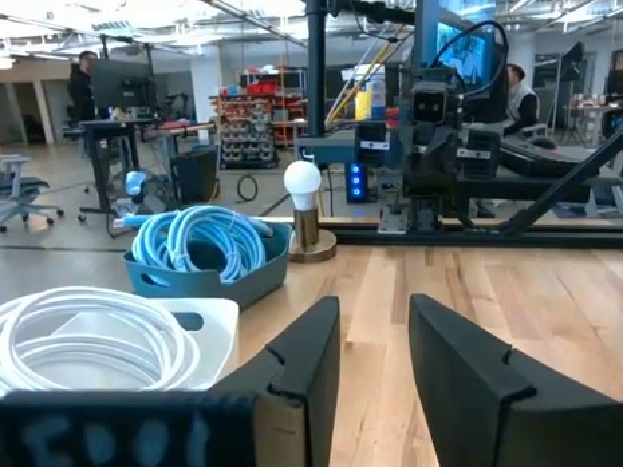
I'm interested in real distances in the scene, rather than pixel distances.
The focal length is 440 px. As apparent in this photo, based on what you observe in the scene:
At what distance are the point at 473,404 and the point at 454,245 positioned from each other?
1.635ft

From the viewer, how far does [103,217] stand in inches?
133.14

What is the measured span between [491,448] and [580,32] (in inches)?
158.43

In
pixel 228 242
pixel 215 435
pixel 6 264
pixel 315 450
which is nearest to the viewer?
pixel 215 435

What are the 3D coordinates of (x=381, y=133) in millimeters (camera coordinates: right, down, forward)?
(90, -129, 556)

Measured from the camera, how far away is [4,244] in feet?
9.875

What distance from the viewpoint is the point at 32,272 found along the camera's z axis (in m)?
2.593

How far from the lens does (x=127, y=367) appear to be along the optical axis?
278mm

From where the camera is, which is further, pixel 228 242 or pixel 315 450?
pixel 228 242

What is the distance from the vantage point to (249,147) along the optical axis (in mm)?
4225

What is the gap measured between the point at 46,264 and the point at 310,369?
120.71 inches

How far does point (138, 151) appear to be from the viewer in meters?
3.809

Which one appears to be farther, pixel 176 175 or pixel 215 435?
pixel 176 175

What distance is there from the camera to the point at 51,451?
3.7 centimetres

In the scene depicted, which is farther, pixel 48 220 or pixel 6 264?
pixel 48 220

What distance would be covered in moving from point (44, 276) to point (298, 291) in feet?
8.375

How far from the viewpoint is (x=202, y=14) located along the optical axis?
393.4 centimetres

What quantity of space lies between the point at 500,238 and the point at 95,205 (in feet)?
11.902

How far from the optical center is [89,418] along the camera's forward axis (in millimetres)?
36

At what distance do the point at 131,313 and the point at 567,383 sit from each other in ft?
1.124

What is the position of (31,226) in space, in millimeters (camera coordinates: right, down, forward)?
(-2062, -50, 3286)

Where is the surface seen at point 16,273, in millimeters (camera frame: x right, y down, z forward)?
(-1711, 234, 2590)

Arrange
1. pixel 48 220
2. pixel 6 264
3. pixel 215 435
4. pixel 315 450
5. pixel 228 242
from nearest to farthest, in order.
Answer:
pixel 215 435
pixel 315 450
pixel 228 242
pixel 6 264
pixel 48 220
